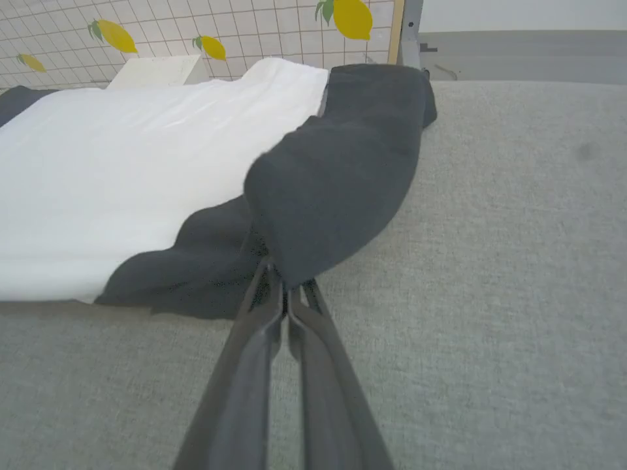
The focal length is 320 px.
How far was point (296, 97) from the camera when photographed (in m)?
0.279

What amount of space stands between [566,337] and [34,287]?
29.5cm

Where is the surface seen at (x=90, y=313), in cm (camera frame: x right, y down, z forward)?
(-13.6, 4.8, 17.9)

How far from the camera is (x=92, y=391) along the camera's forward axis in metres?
0.156

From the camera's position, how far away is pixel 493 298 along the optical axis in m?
0.174

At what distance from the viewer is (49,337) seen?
0.172 m

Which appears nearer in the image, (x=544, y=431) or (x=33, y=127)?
(x=544, y=431)

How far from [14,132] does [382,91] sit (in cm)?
36.3

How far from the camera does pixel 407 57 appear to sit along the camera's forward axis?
2.588 feet

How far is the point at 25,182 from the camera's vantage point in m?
0.240

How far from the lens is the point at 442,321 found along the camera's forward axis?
16.8 cm

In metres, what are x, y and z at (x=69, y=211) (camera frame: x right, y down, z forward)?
(-0.181, -0.018, 0.216)

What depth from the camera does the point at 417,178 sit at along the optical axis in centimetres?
22.2

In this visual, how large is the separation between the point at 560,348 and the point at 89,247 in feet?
0.872

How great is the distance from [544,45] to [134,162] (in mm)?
1022

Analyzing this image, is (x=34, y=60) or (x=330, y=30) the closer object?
(x=330, y=30)

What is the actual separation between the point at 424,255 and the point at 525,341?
0.196 ft

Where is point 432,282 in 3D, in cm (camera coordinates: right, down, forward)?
(6.2, 2.6, 18.0)

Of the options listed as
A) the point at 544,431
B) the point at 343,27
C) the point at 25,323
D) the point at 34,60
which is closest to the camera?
the point at 544,431

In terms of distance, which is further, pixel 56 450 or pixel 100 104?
pixel 100 104

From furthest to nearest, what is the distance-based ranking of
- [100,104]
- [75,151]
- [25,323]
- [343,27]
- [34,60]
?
1. [34,60]
2. [343,27]
3. [100,104]
4. [75,151]
5. [25,323]

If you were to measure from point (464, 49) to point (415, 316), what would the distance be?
3.116 ft

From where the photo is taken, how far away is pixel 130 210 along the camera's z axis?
8.43 inches
